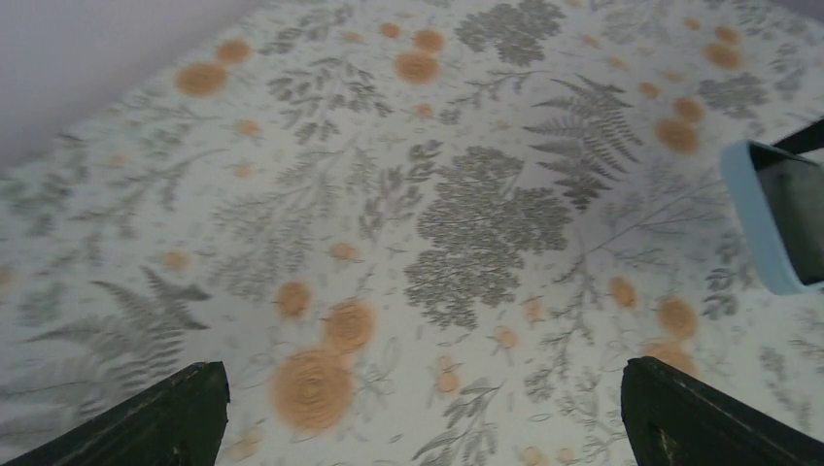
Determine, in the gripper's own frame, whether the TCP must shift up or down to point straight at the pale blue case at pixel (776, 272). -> Shift down.
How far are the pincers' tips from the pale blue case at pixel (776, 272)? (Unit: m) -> It measures 0.202 m.
